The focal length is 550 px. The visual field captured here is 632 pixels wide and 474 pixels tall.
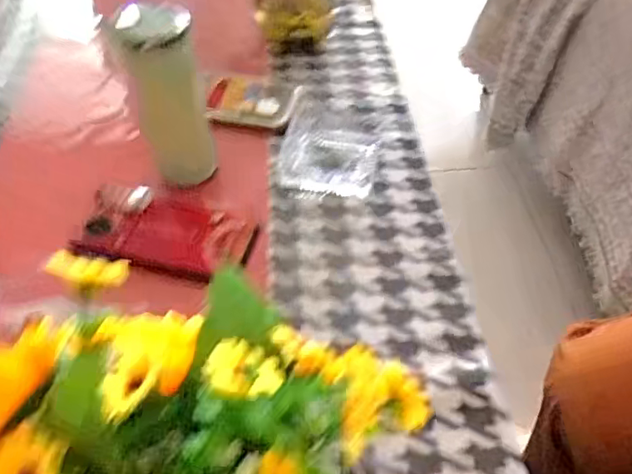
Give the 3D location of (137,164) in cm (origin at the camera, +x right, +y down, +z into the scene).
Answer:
(-17.5, -7.2, 55.2)

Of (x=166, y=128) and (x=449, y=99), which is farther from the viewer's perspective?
(x=449, y=99)

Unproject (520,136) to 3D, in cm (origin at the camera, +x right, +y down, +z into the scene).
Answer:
(41.5, -20.3, 109.7)

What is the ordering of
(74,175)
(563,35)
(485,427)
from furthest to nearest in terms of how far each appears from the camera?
(563,35), (74,175), (485,427)

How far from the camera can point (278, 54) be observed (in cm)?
71.8

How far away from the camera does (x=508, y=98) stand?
3.462 ft

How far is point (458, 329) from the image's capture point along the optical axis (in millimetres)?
468

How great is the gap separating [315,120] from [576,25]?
1.797 feet

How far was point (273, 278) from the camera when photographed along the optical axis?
1.640 feet

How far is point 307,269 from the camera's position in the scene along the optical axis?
0.507 metres

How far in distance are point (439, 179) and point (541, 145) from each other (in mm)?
232

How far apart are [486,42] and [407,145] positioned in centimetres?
69.1

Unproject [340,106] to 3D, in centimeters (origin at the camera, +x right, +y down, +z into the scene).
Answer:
(2.9, -15.3, 64.1)

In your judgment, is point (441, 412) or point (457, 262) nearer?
point (441, 412)

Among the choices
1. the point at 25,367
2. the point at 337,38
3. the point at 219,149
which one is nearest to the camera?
the point at 25,367

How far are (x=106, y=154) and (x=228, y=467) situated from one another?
0.385 metres

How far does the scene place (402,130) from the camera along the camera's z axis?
2.055 feet

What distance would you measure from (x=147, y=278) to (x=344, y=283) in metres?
0.177

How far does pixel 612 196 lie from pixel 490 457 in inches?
23.31

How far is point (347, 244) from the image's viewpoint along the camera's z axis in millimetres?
526

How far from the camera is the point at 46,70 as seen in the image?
2.150ft

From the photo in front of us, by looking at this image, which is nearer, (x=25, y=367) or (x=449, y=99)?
(x=25, y=367)

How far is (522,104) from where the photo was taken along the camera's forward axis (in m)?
1.049
